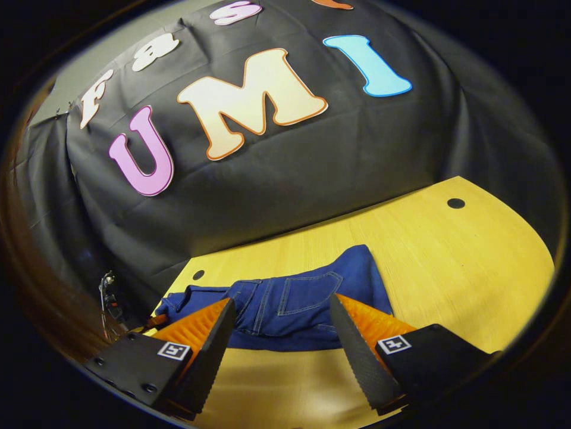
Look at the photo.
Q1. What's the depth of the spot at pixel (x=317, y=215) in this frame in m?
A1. 0.579

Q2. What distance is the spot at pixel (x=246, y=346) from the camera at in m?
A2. 0.283

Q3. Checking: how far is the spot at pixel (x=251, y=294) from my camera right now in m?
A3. 0.379

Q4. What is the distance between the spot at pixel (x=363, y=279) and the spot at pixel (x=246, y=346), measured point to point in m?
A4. 0.266

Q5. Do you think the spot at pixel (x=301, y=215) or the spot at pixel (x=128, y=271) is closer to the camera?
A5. spot at pixel (x=301, y=215)

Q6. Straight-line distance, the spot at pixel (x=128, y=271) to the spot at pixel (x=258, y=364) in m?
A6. 0.963

